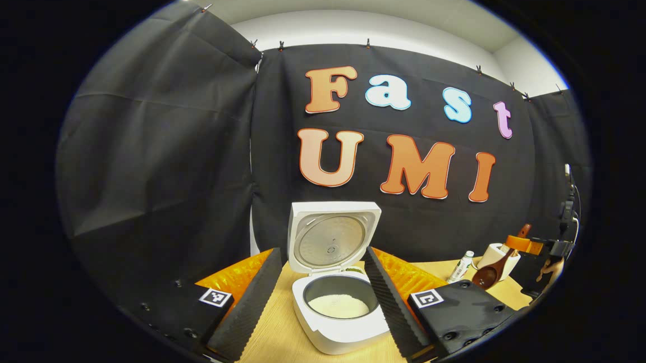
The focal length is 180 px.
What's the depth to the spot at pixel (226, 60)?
60.0 cm
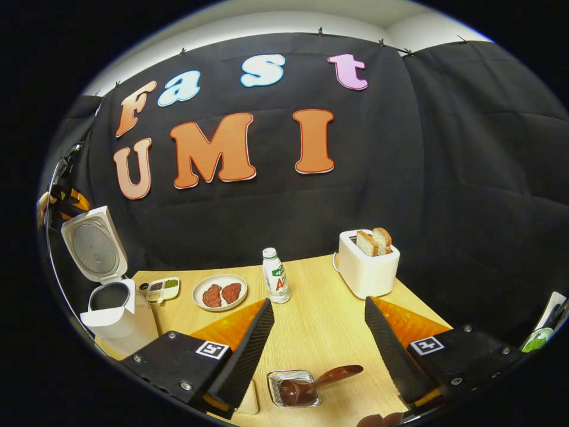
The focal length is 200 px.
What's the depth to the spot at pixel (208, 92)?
59.1 cm
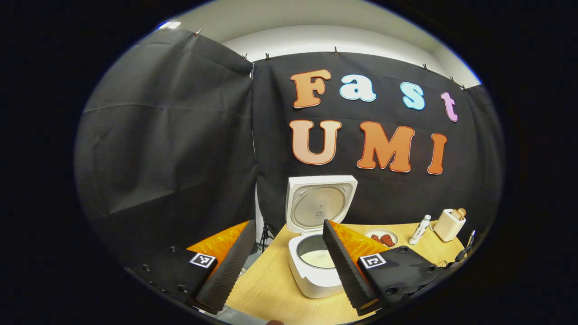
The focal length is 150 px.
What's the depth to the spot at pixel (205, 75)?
54.7 cm
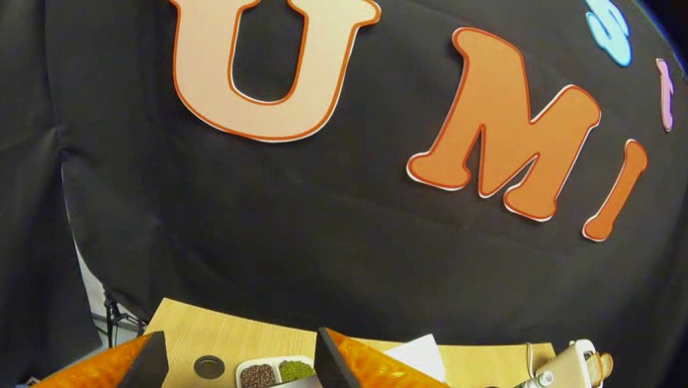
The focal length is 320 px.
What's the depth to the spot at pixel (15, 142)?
32.0 cm
